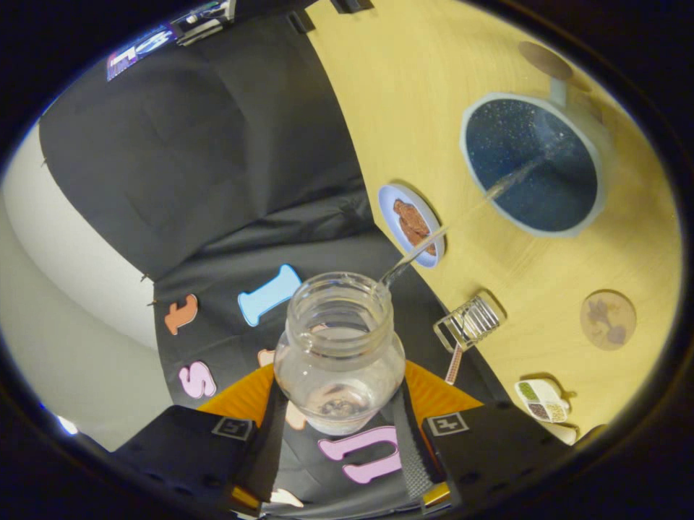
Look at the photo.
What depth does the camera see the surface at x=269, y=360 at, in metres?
0.750 metres
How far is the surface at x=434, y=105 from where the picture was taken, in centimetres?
22.6 centimetres
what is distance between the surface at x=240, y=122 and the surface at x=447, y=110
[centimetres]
86.7 centimetres
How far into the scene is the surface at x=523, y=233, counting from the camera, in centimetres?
21.5 centimetres
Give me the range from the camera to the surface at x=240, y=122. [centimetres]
72.9 centimetres
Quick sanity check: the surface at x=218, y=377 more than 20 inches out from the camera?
Yes
